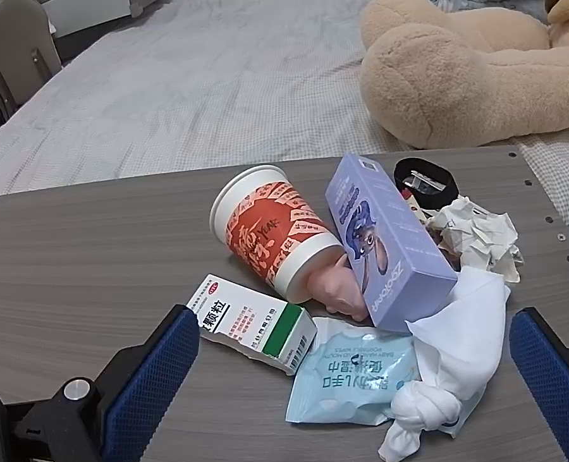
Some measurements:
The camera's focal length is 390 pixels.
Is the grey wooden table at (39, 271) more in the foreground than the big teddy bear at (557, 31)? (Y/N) Y
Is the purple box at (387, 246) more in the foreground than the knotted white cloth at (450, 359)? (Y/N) N
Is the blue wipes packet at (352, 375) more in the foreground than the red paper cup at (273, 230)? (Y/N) Y
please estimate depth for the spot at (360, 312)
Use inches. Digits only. 9.6
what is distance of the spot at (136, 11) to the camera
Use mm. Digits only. 1292
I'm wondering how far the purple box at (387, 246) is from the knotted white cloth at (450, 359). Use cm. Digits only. 7.3
